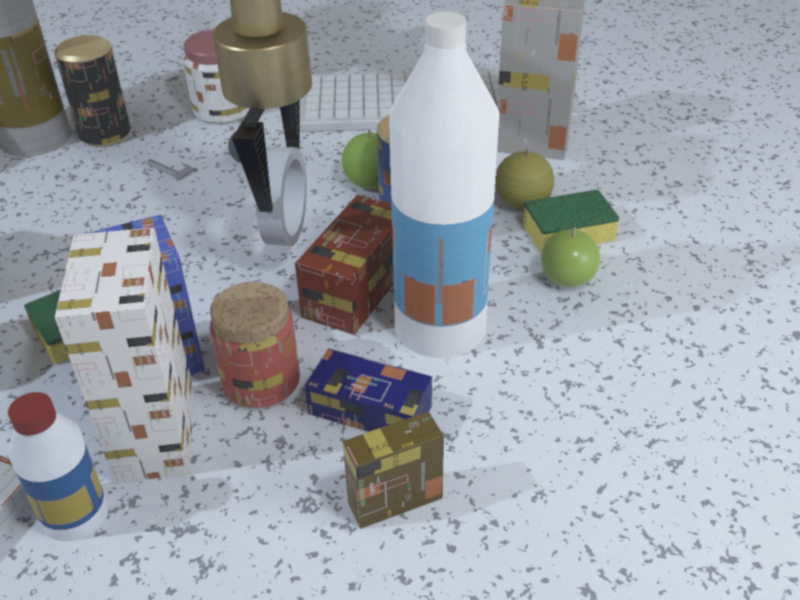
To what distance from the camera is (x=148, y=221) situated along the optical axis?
2.585 ft

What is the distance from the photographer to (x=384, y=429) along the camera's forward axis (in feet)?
2.23

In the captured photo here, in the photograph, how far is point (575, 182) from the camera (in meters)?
1.06

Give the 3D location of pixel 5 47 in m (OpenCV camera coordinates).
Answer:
(-0.450, -0.288, 1.031)

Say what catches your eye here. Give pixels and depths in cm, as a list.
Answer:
- box [348,266]: 83.8 cm

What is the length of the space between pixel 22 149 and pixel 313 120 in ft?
1.18

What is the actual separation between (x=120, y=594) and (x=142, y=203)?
0.51 meters

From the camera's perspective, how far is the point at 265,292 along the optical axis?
2.539 feet

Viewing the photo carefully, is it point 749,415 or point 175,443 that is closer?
point 175,443

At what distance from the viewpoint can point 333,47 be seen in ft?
4.39

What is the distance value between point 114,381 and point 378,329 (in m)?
0.28

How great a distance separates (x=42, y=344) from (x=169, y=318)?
0.21 metres

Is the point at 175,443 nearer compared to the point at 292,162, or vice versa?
the point at 175,443

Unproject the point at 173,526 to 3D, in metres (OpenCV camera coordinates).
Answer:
(-0.178, 0.178, 0.710)

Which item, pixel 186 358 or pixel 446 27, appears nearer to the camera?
pixel 446 27

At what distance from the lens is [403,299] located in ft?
2.69

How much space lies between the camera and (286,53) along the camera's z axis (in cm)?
77.0

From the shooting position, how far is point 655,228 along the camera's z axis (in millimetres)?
991
